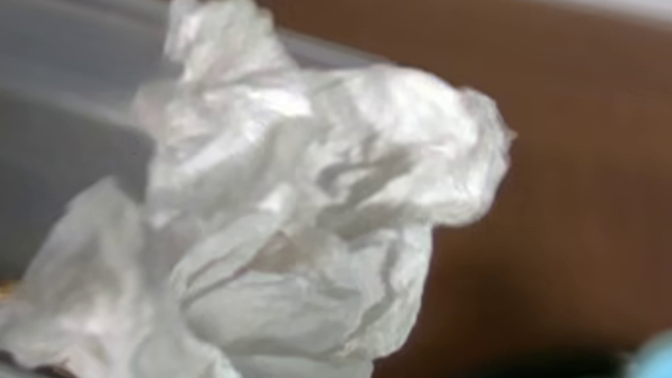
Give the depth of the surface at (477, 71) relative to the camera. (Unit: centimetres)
45.8 cm

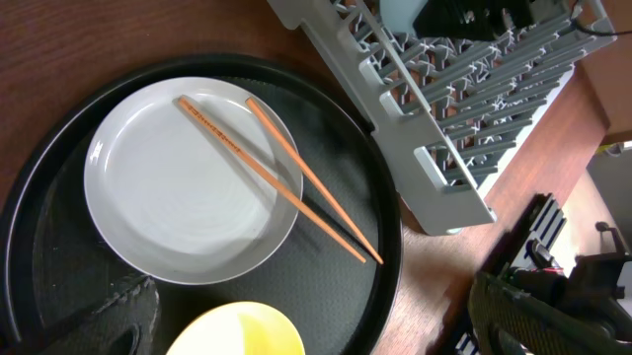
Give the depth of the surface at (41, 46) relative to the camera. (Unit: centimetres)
26.7 cm

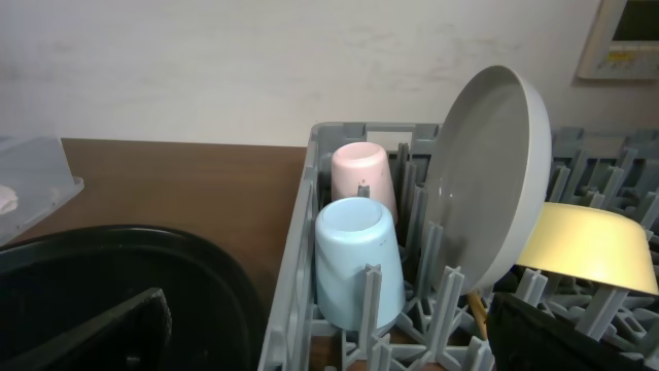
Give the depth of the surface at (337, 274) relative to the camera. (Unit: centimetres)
24.1 cm

